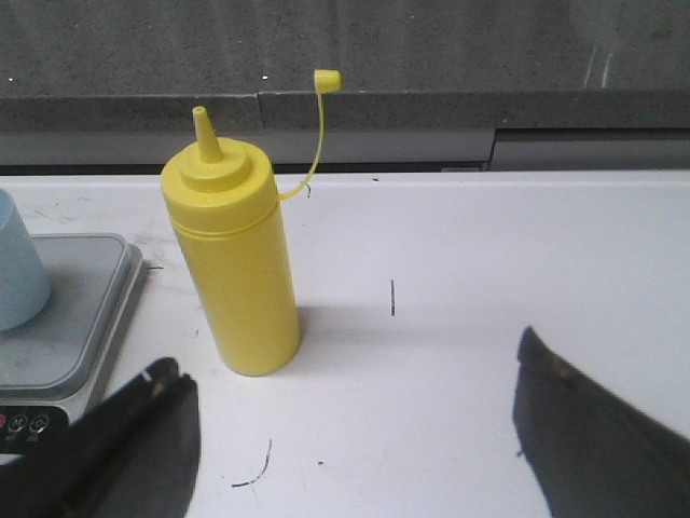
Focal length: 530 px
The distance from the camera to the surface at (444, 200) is 20.5 inches.
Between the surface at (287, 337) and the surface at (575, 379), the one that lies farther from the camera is the surface at (287, 337).
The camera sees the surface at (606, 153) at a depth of 21.2 inches.
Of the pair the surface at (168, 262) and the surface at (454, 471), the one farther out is the surface at (168, 262).
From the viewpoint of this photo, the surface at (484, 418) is 14.2 inches away.
